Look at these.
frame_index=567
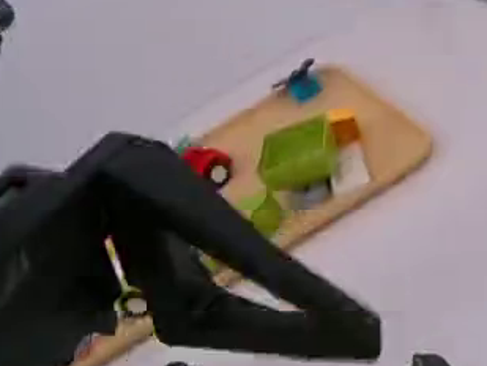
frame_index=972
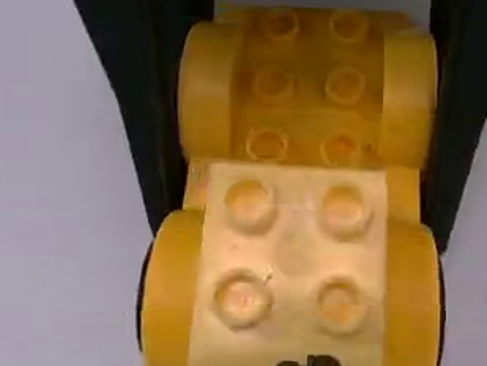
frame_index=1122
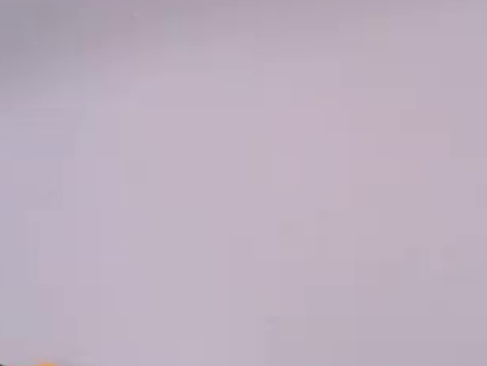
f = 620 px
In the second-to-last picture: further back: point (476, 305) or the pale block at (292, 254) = point (476, 305)
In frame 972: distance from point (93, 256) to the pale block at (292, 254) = 0.067 m
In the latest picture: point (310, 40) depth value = 0.358 m
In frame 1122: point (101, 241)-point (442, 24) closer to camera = point (101, 241)
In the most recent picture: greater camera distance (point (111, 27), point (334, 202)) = point (111, 27)
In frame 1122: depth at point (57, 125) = 0.339 m
